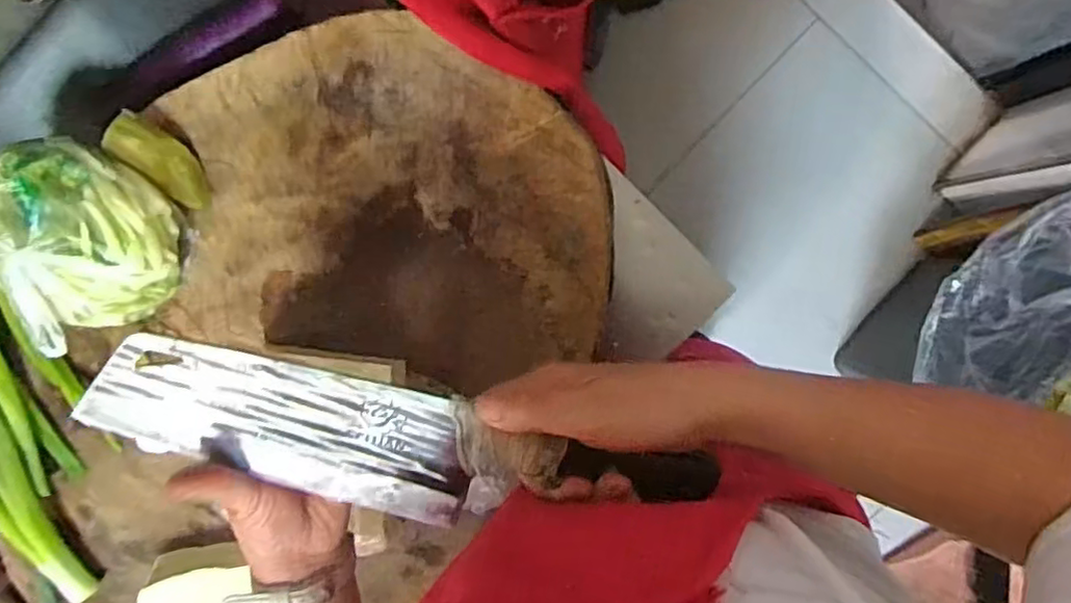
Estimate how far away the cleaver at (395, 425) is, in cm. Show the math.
Opposite edges: (105, 363), (706, 498)
Actual span ≈ 31.4 cm
Span in the image = sqrt((706 - 105)^2 + (498 - 363)^2) = 616 px
Focal length ≈ 690 px
Depth = focal length * actual span / span in the image = 690 * 31.4 / 616 = 35.2 cm
